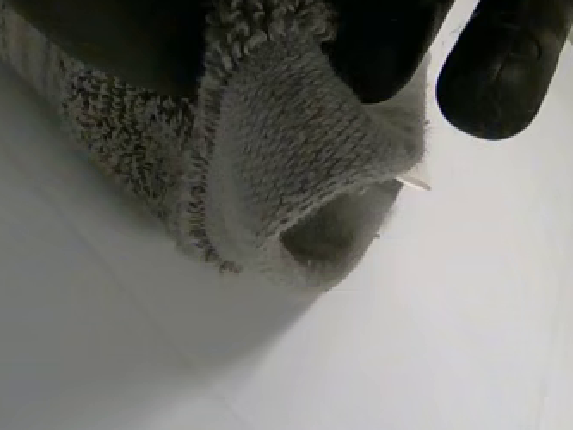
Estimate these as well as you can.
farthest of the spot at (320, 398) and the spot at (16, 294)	spot at (320, 398)
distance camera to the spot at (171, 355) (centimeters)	14.2
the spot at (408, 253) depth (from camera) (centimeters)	22.1
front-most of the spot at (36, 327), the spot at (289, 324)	spot at (36, 327)
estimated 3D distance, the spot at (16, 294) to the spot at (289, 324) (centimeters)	6.7
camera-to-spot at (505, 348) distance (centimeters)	23.2
